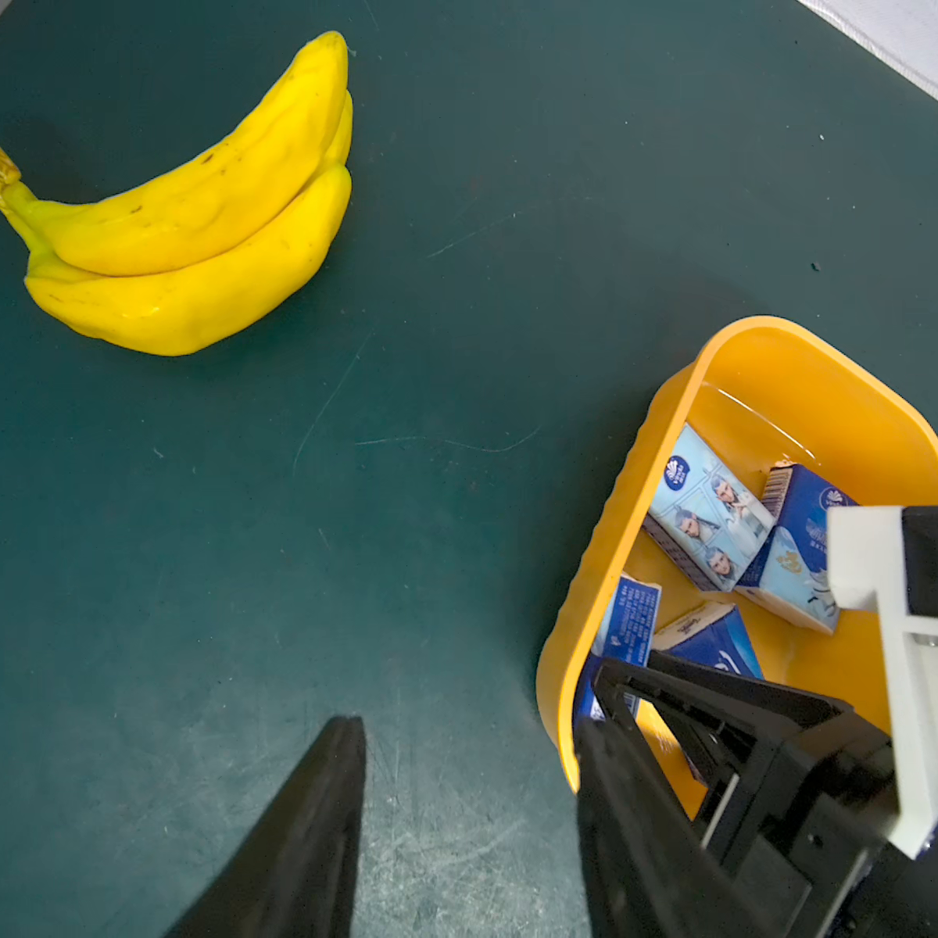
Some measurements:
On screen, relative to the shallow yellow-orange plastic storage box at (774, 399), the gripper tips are lower.
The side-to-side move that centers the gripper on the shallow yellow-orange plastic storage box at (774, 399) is 18 cm right.
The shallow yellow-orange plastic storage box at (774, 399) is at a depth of 31 cm.
